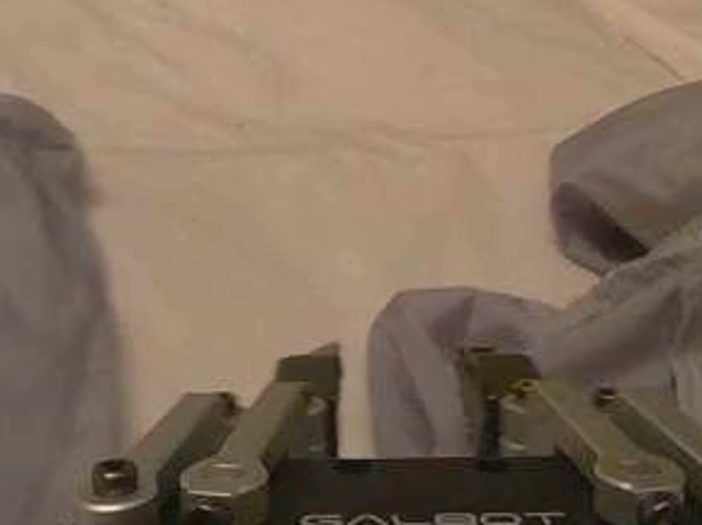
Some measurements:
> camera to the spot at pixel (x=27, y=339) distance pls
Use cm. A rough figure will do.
~30 cm
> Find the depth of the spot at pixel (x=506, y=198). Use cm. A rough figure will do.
~53 cm
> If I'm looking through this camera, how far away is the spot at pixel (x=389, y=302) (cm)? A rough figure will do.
~40 cm
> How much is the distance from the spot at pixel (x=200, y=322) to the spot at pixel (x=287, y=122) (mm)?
~183 mm
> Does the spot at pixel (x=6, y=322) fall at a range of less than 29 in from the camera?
Yep
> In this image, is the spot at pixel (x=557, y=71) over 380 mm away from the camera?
Yep
